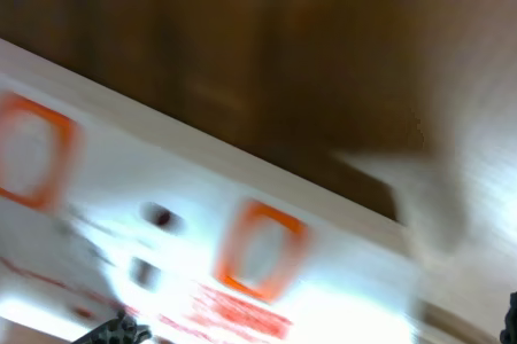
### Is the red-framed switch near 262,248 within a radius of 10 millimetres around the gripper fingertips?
no

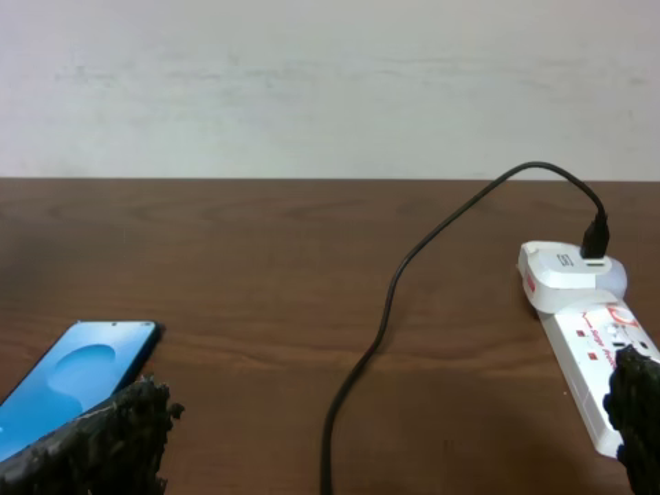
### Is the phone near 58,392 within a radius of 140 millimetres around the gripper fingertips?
no

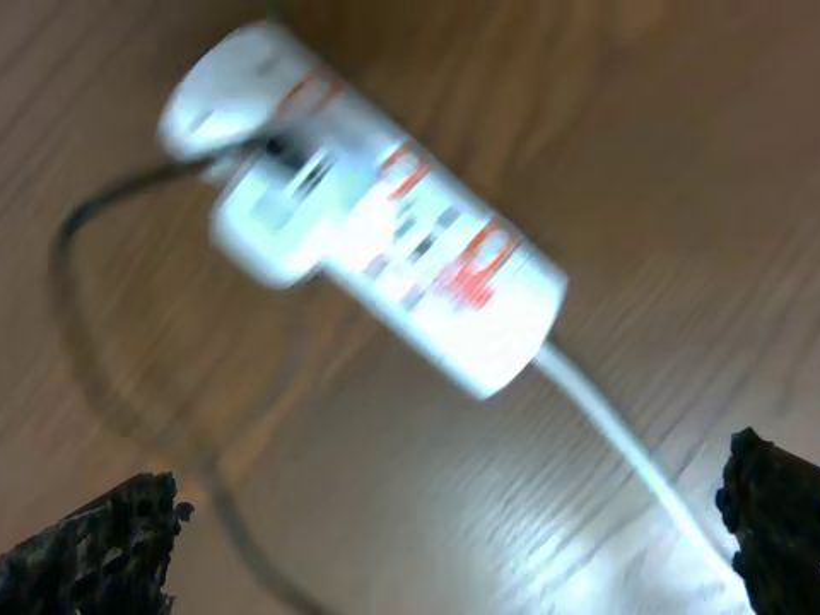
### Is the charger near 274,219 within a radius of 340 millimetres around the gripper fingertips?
yes

